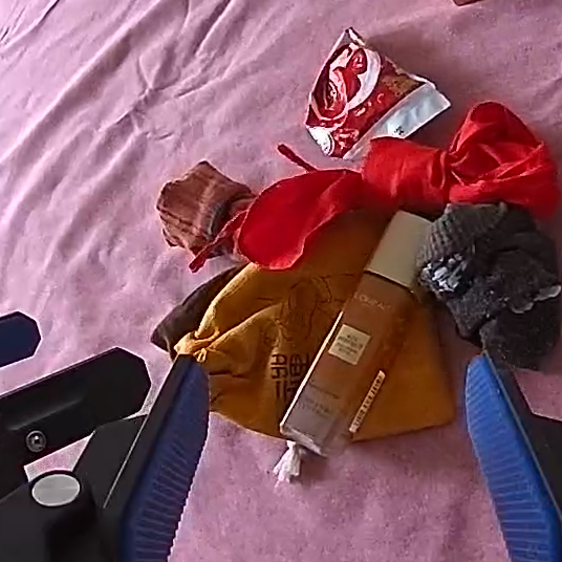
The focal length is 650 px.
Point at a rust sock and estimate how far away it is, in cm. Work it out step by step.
Pixel: (201, 209)
Edge pixels: (166, 241), (223, 173)
Apparent size = sqrt((223 - 166)^2 + (241 - 173)^2) = 89 px
Physical size: about 5.3 cm
Depth = focal length * physical size / apparent size = 650 * 5.3 / 89 = 38.7 cm
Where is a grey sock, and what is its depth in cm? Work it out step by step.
Pixel: (496, 283)
Edge pixels: (422, 286), (561, 286)
Apparent size = 561 - 422 = 139 px
Physical size: about 6.2 cm
Depth = focal length * physical size / apparent size = 650 * 6.2 / 139 = 29.0 cm
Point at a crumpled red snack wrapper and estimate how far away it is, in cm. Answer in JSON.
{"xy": [368, 99], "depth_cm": 34.7}
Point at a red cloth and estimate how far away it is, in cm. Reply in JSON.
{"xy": [411, 177], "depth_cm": 30.4}
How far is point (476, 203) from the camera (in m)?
0.280
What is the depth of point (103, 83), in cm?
51.5
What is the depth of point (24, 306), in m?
0.461
